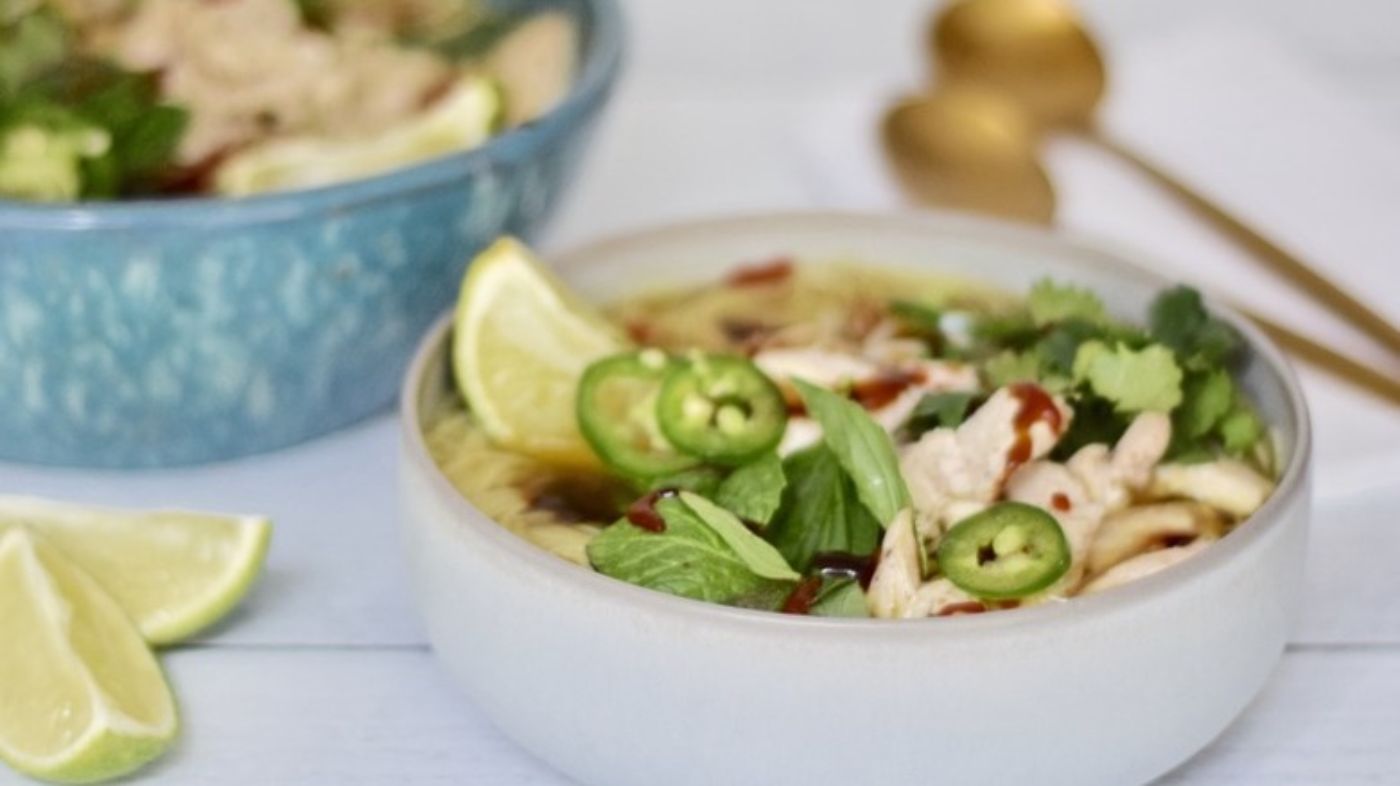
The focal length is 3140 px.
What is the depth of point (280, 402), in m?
0.661
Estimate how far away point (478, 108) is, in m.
0.690
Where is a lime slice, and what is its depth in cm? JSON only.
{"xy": [365, 153], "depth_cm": 67.8}
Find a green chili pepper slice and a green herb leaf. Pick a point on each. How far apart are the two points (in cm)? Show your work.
Green chili pepper slice: pixel (1004, 551), depth ≈ 54.3 cm
Green herb leaf: pixel (679, 558), depth ≈ 54.5 cm
Difference across the image ≈ 5.6 cm
Depth difference = 54.5 - 54.3 = 0.2 cm
Distance = √(difference across the image² + depth difference²) = √(5.6² + 0.2²) = 5.6 cm
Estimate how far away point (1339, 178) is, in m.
0.783
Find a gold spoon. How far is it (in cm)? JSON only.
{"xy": [1018, 185], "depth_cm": 76.0}
